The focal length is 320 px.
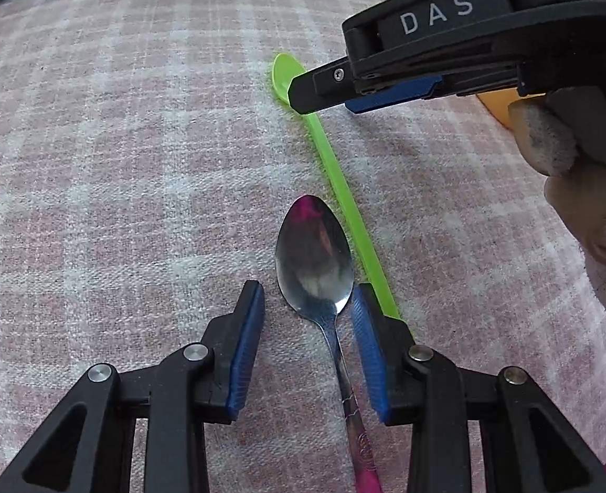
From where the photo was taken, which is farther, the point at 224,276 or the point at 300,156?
the point at 300,156

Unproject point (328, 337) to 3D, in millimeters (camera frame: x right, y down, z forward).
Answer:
(10, 38, 132)

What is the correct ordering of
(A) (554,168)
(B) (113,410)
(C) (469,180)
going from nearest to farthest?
(B) (113,410), (A) (554,168), (C) (469,180)

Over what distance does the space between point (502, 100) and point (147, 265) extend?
283 mm

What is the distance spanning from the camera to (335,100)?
0.13 metres

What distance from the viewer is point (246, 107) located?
16.2cm

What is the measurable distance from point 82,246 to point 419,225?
16.5cm

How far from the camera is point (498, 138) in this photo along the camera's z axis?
222mm

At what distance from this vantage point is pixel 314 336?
5.16 inches

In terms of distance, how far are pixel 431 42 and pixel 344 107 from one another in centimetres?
12.6

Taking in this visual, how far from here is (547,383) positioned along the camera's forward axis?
152 mm

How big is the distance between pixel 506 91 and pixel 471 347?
20.5 centimetres

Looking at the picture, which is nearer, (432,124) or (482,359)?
(482,359)

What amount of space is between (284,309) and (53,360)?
4.01 inches

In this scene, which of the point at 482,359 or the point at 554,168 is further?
the point at 482,359

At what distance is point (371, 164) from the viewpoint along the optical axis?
6.73 inches

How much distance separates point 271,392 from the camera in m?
0.12

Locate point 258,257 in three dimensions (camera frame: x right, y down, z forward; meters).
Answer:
(-0.019, 0.005, 0.137)

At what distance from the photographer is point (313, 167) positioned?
160mm

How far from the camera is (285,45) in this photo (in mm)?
190

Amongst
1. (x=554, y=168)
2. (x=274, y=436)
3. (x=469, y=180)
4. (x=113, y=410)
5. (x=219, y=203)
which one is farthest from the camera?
(x=469, y=180)

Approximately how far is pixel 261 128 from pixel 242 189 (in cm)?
3.8

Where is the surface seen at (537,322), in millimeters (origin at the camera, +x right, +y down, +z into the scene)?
(150, 54, 166)
